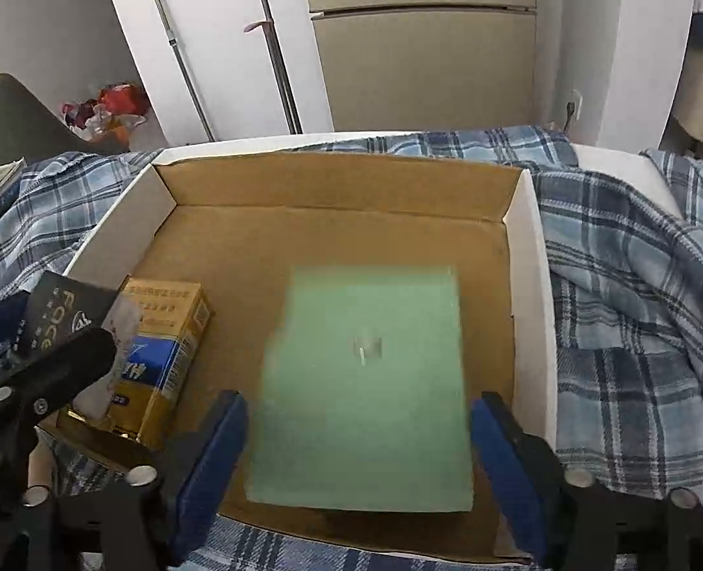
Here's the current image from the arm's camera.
**Question:** Estimate depth: the blue plaid shirt at x=669, y=315. Report lengths in millimeters. Use a full sentence.
**Answer:** From where the picture was taken, the blue plaid shirt at x=669, y=315 is about 155 millimetres away.

**Question:** I'd like the distance from the camera to the surface at x=162, y=136. Report lengths in millimeters. Use a full sentence.
**Answer:** From where the picture was taken, the surface at x=162, y=136 is about 2094 millimetres away.

**Question:** Of the box at x=536, y=276 and the green snap pouch at x=366, y=387, which lies nearer to the camera? Use a full sentence.
**Answer:** Of the green snap pouch at x=366, y=387 and the box at x=536, y=276, the one nearer the lens is the green snap pouch.

**Question:** how far away is the blue plaid shirt at x=669, y=315 from the gold-blue pack at x=157, y=354
Report lengths in millimeters. Use a full sentence.
**Answer:** The distance separating the gold-blue pack at x=157, y=354 and the blue plaid shirt at x=669, y=315 is roughly 254 millimetres.

**Question:** What depth would a depth sensor at the camera report for the gold-blue pack at x=157, y=354 in millimeters? Use a full sentence.
**Answer:** Relative to the camera, the gold-blue pack at x=157, y=354 sits at a depth of 170 millimetres.

**Question:** Which lies at a shorter distance from the camera: the surface at x=397, y=422 or the surface at x=254, y=33? Use a full sentence.
**Answer:** In the depth comparison of the surface at x=397, y=422 and the surface at x=254, y=33, the closer one is the surface at x=397, y=422.

